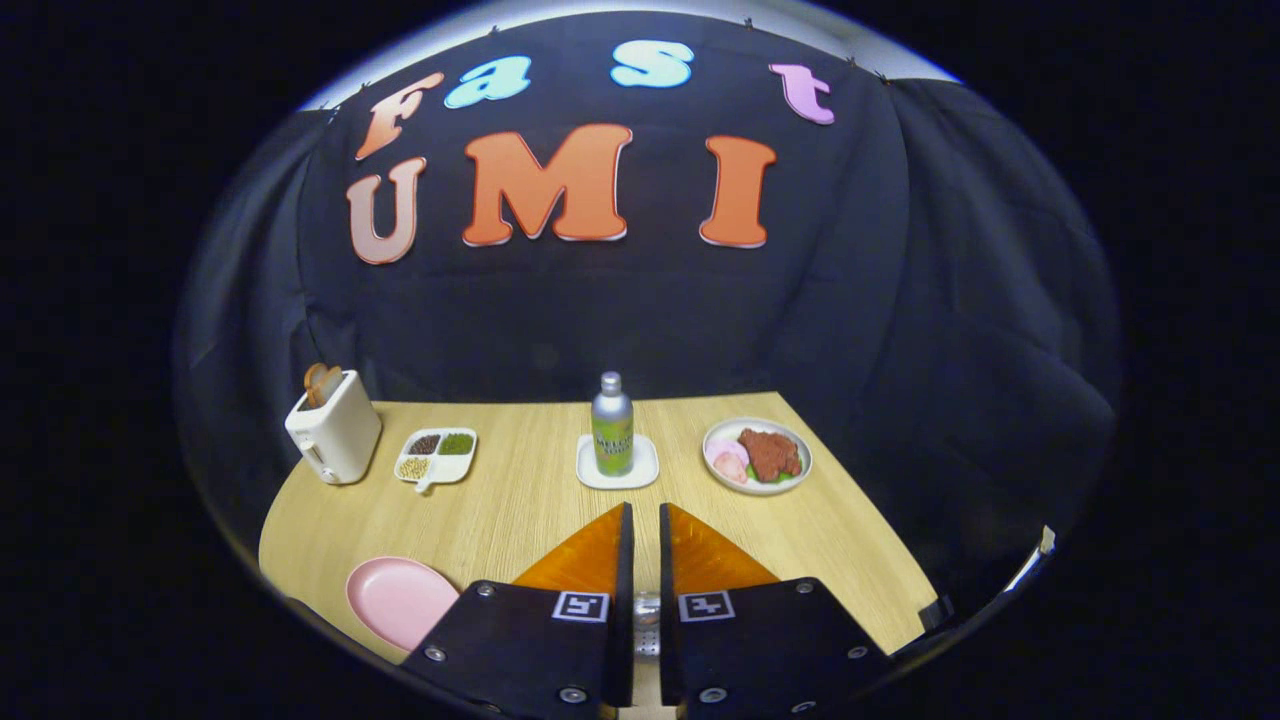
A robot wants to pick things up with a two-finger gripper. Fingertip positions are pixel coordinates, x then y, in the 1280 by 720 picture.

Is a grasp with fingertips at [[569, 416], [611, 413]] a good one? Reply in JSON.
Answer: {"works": false, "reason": "misses"}

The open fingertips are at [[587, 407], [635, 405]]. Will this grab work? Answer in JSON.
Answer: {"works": false, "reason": "misses"}

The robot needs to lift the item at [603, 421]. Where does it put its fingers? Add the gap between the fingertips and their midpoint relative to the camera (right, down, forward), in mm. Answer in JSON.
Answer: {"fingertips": [[591, 397], [631, 393]], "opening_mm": 55, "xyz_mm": [-52, 35, 455]}

